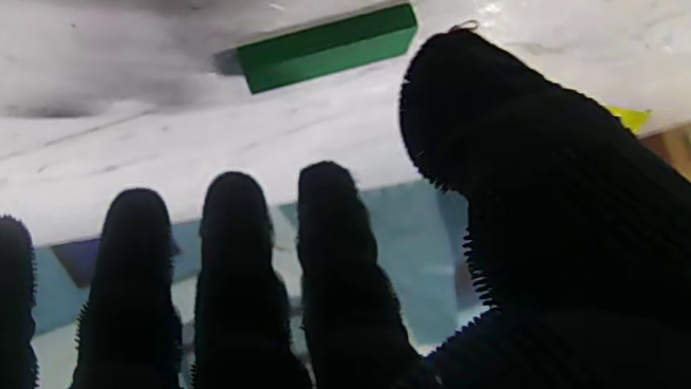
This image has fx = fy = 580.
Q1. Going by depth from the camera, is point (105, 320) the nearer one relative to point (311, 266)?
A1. Yes

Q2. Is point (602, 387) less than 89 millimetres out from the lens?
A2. Yes

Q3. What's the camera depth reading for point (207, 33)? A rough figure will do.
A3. 125 millimetres

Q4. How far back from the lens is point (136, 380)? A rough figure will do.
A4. 106 millimetres

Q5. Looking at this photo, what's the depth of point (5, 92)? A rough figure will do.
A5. 123 millimetres

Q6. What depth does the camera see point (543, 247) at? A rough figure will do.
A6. 68 millimetres

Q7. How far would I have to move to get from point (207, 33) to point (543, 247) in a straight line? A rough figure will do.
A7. 88 millimetres

